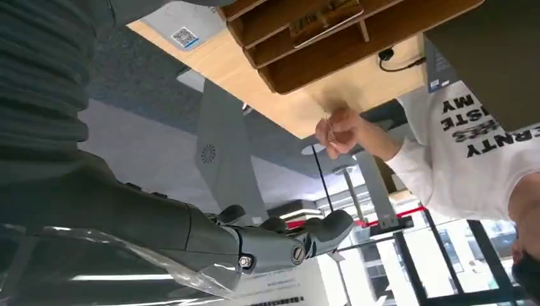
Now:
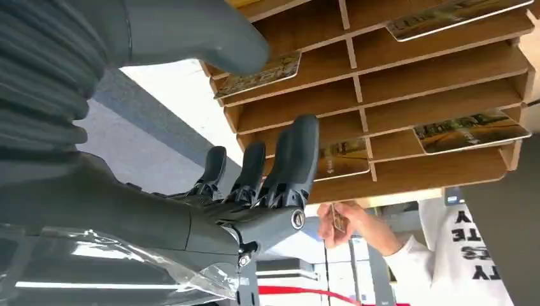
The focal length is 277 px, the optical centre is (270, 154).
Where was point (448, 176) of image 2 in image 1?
[434, 15]
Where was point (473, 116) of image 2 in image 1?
out of view
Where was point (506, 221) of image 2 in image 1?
[489, 67]
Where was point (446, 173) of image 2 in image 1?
[432, 13]
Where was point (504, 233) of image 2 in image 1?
[488, 77]
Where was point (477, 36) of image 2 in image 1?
out of view
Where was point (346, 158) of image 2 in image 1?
[338, 11]
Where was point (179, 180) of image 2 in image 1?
[168, 150]
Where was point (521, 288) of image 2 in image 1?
[508, 113]
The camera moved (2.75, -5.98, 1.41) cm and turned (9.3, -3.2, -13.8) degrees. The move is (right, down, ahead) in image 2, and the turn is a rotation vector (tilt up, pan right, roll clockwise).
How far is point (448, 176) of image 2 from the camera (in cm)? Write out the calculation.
In image 1: (434, 15)
Lens distortion: small
Corrected for the turn = (434, 15) rotated by (-9.3, 3.2, 13.8) degrees = (469, 106)
Disparity in y = 106 - 176 = -70 px
Pixels from centre = 106 - 154 = -48 px
Depth = (focal length · move down - pixels from centre · move ahead) / disparity = (277 · (-5.98) - (-48) · 1.41) / (-70) = (-1656.46 - (-67.68)) / (-70) = -1588.78 / (-70) = 22.7 cm
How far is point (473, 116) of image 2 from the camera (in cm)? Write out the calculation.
In image 1: out of view, so can't triangulate
Depth ≈ 18.8 cm
